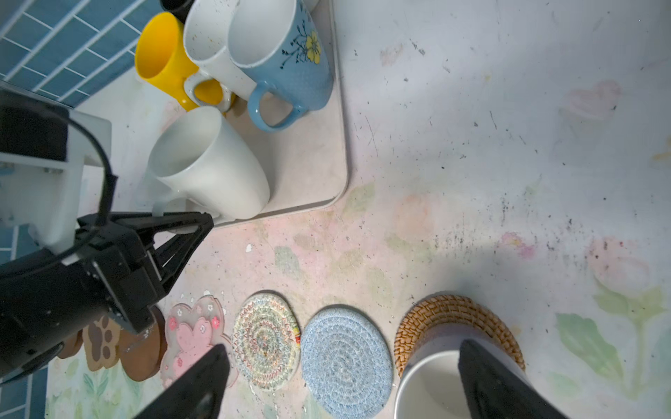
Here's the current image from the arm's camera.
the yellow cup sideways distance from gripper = 227 mm to the left
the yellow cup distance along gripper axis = 305 mm
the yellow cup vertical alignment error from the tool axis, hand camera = 135 mm up
